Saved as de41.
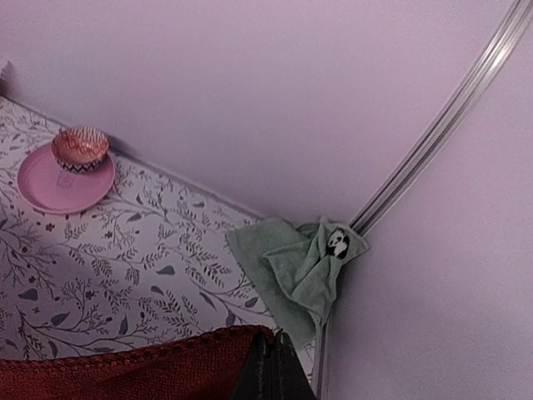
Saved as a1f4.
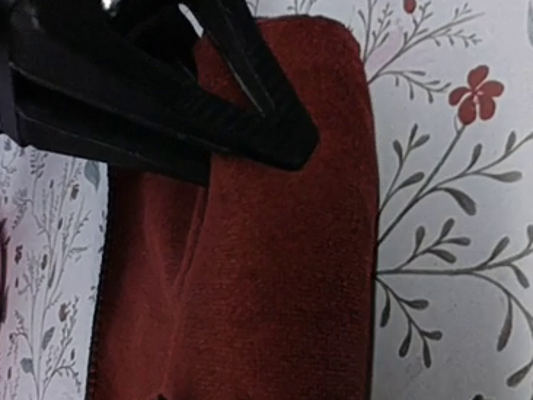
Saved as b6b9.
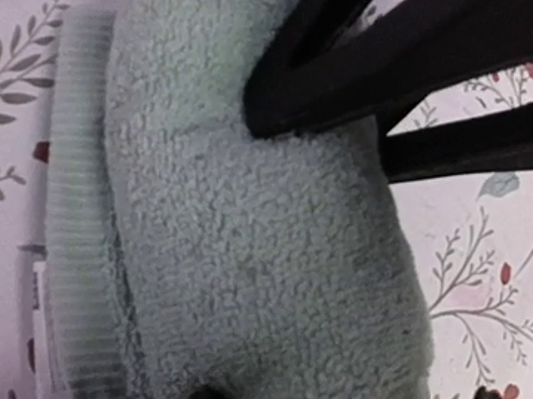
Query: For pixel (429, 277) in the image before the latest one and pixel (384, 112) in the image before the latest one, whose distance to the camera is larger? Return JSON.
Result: {"result": "pixel (384, 112) in the image before the latest one"}
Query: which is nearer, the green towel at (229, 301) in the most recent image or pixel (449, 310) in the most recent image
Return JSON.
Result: {"result": "green towel at (229, 301) in the most recent image"}
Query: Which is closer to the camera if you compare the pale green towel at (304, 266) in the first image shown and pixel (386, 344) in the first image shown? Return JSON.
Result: {"result": "pixel (386, 344) in the first image shown"}
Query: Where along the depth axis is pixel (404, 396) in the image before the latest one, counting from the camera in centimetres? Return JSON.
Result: {"result_cm": 12.9}
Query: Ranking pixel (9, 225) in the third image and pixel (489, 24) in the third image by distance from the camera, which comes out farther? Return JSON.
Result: {"result": "pixel (9, 225) in the third image"}
